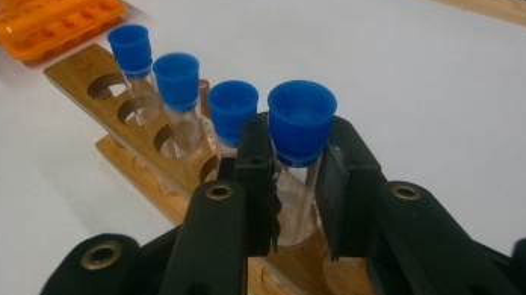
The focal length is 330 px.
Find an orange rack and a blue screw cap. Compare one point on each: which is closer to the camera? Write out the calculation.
Orange rack: at (64, 6), depth ≈ 32.1 cm
Blue screw cap: at (176, 67), depth ≈ 12.2 cm
Depths: 12.2 < 32.1
Closer: blue screw cap
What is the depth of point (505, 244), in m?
0.19
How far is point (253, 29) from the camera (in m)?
0.35
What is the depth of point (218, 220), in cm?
6.2
